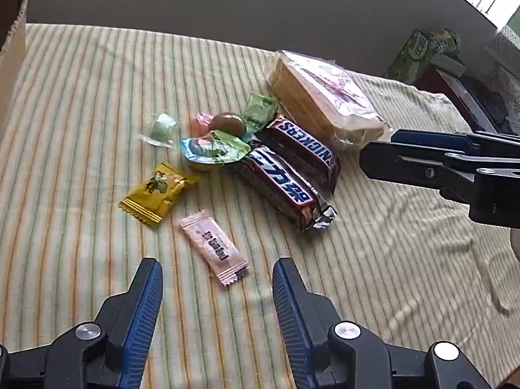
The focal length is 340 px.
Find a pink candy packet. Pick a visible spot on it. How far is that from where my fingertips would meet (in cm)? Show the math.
Where the fingertips would meet: pixel (217, 268), depth ≈ 13.1 cm
Pink candy packet: pixel (228, 264), depth ≈ 19.2 cm
Forward = object depth - fingertip depth = 19.2 - 13.1 = 6.1 cm
Right of the fingertips ≈ 0.7 cm
Down from the fingertips ≈ 1.4 cm
Distance = √(forward² + right² + down²) = √(6.1² + 0.7² + 1.4²) = 6.3 cm
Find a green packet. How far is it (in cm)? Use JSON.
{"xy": [216, 147], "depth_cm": 22.5}
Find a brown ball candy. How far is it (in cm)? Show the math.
Position in the image: (228, 122)
Edges: (213, 118), (246, 128)
Size in the image = √((246 - 213)² + (128 - 118)²) = 34 px
Physical size ≈ 2.6 cm
Depth = focal length × physical size / size in the image = 340 × 2.6 / 34 = 26.0 cm
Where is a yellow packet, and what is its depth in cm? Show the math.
Position in the image: (148, 202)
Edges: (145, 181), (172, 205)
Size in the image = √((172 - 145)² + (205 - 181)²) = 36 px
Physical size ≈ 2.2 cm
Depth = focal length × physical size / size in the image = 340 × 2.2 / 36 = 20.8 cm
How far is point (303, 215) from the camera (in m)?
0.220
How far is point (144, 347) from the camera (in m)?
0.088
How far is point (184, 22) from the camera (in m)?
0.741
